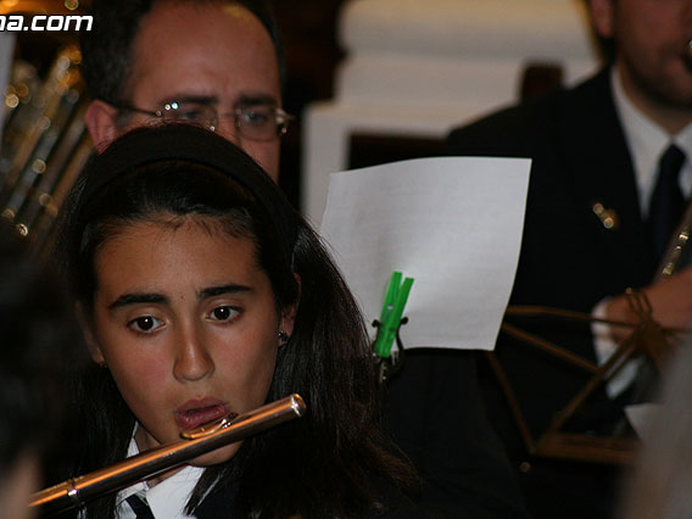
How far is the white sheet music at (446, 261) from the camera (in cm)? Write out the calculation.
Edges: (319, 234), (523, 234)
Physical size ≈ 17.2 cm
Size in the image = 523 − 319 = 204 px
Focal length ≈ 5900 px
Depth = focal length × physical size / size in the image = 5900 × 17.2 / 204 = 497.5 cm
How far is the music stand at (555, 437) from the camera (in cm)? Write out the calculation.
Edges: (485, 355), (667, 355)
Physical size ≈ 15.4 cm
Size in the image = 667 − 485 = 182 px
Depth = focal length × physical size / size in the image = 5900 × 15.4 / 182 = 499.2 cm
